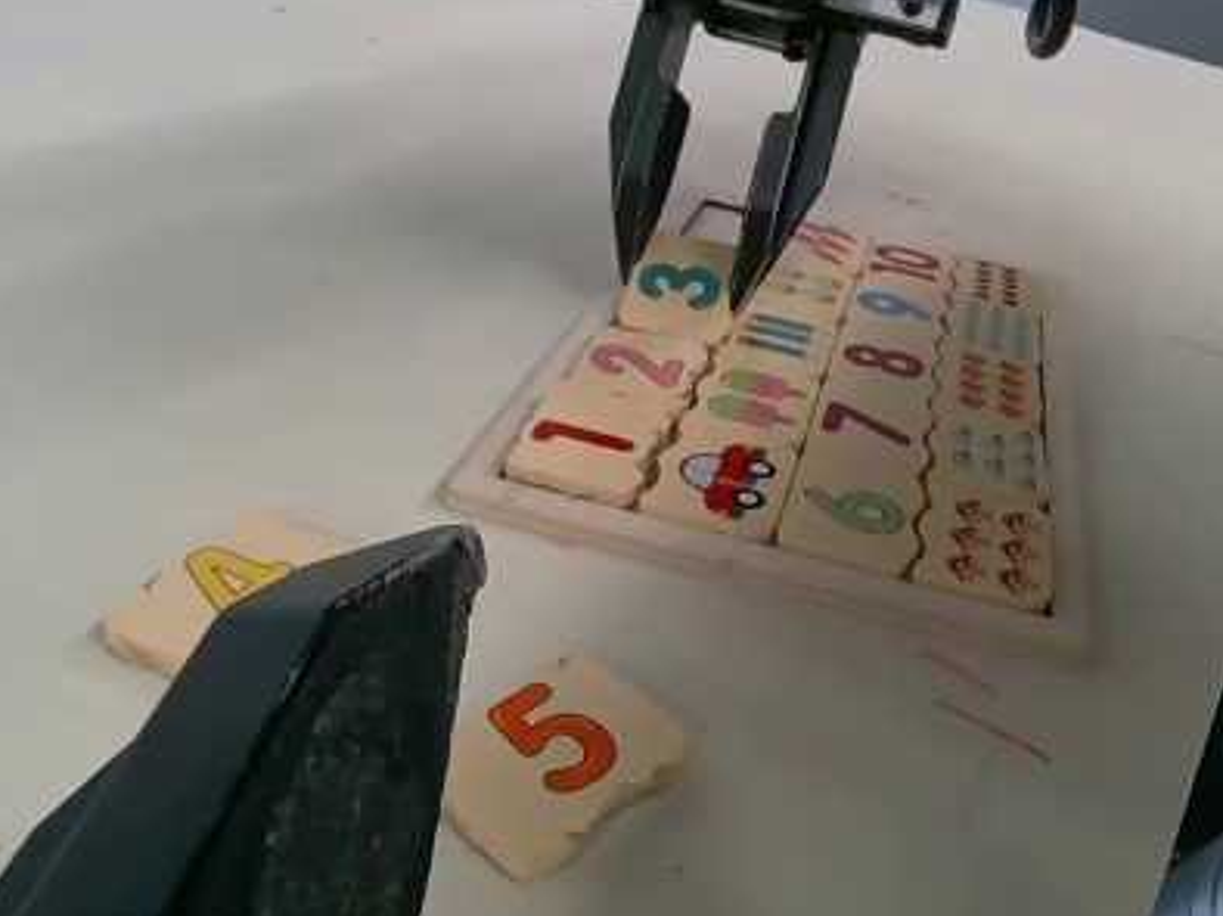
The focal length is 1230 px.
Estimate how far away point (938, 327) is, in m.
0.340
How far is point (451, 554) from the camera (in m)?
0.098
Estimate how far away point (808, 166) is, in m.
0.332
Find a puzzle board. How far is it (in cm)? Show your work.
Position in the image: (855, 442)
Opposite edges: (556, 347), (1078, 472)
Span in the image = √((1078 − 556)² + (472 − 347)²) = 537 px
True span ≈ 12.6 cm
Depth = focal length × true span / span in the image = 1230 × 12.6 / 537 = 28.9 cm
